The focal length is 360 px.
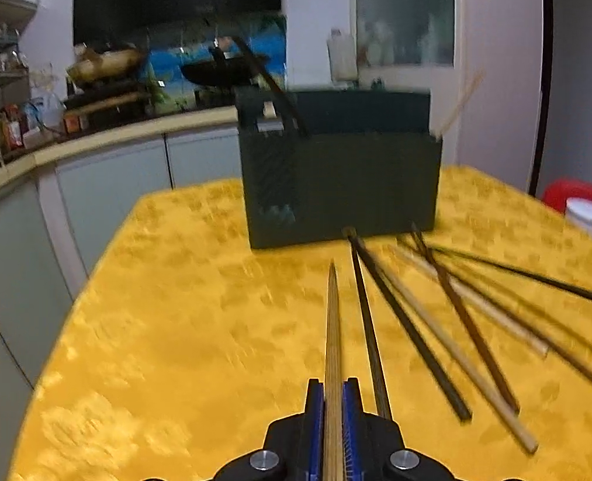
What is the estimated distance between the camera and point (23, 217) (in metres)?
0.826

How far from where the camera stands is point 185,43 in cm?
133.9

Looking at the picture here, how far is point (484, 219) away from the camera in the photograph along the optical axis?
444 mm

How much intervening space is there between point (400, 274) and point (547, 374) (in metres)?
0.162

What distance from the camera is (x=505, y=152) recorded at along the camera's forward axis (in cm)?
91.6

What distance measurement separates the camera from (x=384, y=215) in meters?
0.383

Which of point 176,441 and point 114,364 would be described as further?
point 114,364

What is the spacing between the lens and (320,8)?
4.549 feet

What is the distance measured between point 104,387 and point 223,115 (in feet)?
2.975

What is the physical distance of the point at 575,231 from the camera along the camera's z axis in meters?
0.412

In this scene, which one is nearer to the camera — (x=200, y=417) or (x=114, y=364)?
(x=200, y=417)

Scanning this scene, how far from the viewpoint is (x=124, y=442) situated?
0.560 ft

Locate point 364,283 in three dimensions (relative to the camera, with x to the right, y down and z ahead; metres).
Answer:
(0.060, 0.037, 0.312)

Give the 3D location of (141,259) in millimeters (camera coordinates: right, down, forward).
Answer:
(-176, 16, 385)

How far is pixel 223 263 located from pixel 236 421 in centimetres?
19.5

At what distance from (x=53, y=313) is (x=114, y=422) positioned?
3.266 feet

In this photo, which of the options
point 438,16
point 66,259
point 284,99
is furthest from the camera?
point 66,259
